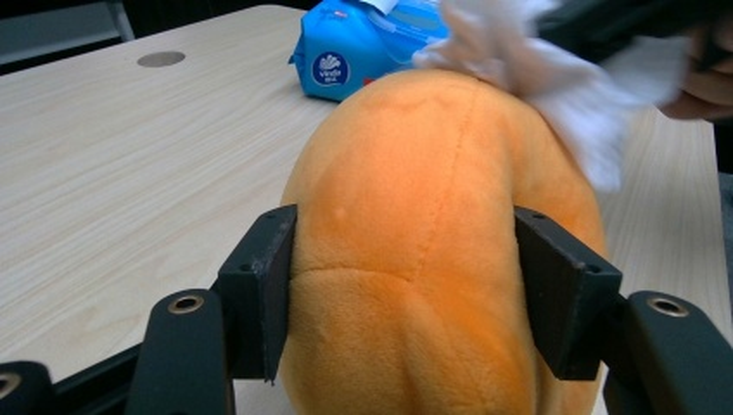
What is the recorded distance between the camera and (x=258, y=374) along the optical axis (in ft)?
0.23

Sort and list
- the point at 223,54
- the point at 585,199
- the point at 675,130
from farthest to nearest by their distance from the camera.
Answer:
the point at 223,54 → the point at 675,130 → the point at 585,199

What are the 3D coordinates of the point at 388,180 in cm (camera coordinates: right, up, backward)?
(0.5, 0.6, -8.3)

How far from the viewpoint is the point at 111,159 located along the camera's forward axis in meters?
0.27

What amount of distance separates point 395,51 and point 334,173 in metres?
0.24

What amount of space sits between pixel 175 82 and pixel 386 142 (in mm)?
361

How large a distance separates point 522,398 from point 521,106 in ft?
0.23

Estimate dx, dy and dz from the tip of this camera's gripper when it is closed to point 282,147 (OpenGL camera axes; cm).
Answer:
(-7.3, 5.3, -17.0)

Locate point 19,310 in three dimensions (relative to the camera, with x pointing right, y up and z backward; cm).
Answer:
(-16.4, -4.8, -17.6)

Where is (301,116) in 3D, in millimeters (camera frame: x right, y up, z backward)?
(-55, 78, -321)

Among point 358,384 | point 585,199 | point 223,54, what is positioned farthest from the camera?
point 223,54

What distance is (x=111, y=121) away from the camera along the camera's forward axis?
0.31m

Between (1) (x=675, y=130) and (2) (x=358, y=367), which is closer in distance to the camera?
(2) (x=358, y=367)

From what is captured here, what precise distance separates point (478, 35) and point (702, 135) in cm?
31.7

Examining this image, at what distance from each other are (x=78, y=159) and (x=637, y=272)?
0.37 m

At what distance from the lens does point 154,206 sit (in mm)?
232

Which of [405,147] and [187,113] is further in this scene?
[187,113]

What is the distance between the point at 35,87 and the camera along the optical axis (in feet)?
1.17

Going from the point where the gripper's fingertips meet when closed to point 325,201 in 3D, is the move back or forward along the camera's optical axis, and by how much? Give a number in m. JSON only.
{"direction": "back", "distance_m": 0.027}

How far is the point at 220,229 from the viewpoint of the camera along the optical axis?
218 mm

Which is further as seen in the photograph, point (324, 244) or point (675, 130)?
point (675, 130)

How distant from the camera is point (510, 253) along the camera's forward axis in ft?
0.27

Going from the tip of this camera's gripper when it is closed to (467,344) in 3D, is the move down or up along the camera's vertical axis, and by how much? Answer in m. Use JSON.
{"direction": "down", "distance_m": 0.018}

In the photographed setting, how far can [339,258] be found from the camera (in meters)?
0.08

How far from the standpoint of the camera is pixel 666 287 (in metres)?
0.19

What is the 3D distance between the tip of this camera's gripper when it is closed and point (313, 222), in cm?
3.5
